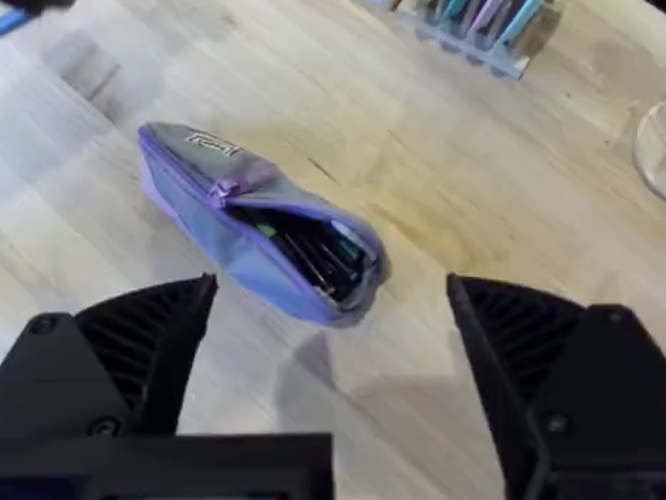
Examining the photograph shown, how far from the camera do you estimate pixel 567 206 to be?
1.450 ft

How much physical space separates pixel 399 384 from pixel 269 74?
0.299 m

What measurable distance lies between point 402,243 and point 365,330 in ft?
0.260

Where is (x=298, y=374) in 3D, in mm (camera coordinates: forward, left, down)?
(423, 28, 101)

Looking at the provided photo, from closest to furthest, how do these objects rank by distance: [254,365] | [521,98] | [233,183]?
1. [233,183]
2. [254,365]
3. [521,98]

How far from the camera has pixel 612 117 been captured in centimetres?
45.7

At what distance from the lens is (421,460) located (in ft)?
1.330

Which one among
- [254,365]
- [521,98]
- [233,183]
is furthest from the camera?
[521,98]

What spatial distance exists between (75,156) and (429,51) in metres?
0.338

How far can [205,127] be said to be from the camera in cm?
47.0

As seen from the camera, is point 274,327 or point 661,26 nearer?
point 274,327

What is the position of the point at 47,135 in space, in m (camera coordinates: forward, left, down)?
(0.474, 0.263, -0.106)

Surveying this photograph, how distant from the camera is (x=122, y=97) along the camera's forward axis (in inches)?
18.87

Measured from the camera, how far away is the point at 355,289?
393mm

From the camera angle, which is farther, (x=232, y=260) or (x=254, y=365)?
(x=254, y=365)

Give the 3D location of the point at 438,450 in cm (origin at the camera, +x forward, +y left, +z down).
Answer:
(40.6, -8.1, 15.6)

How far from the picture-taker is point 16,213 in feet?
1.509

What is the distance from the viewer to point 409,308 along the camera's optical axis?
16.91 inches

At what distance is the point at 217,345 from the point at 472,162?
10.52 inches

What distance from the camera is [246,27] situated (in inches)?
19.28

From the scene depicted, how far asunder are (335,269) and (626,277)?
24.2 cm

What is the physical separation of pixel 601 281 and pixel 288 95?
312mm
